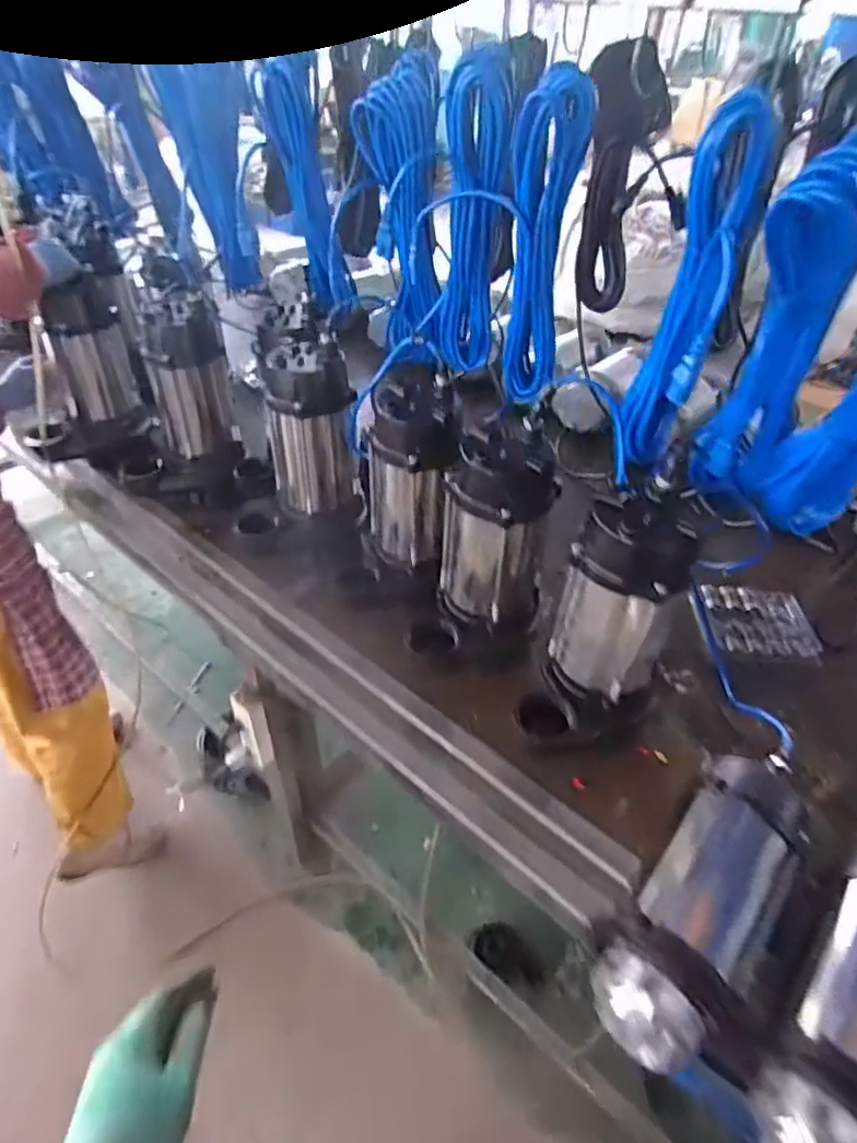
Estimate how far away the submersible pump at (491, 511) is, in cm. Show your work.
Opposite edges: (509, 416), (491, 634)
True size ~ 28.1 cm
Size in pixels = sqrt((509 - 491)**2 + (634 - 416)**2) = 219 px
Focal length ~ 630 px
Distance from the camera = focal length * true size / size in pixels = 630 * 28.1 / 219 = 80.8 cm
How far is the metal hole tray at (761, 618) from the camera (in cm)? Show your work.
Opposite edges: (701, 587), (821, 658)
True size ~ 22.2 cm
Size in pixels = sqrt((821 - 701)**2 + (658 - 587)**2) = 139 px
Distance from the camera = focal length * true size / size in pixels = 630 * 22.2 / 139 = 100.6 cm
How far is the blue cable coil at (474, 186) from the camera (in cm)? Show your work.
Opposite edges: (483, 46), (468, 373)
True size ~ 40.9 cm
Size in pixels = sqrt((483 - 468)**2 + (373 - 46)**2) = 327 px
Distance from the camera = focal length * true size / size in pixels = 630 * 40.9 / 327 = 78.8 cm
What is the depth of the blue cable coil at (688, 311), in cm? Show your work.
Opposite edges: (756, 88), (643, 470)
True size ~ 39.3 cm
Size in pixels = sqrt((756 - 643)**2 + (470 - 88)**2) = 398 px
Distance from the camera = focal length * true size / size in pixels = 630 * 39.3 / 398 = 62.2 cm
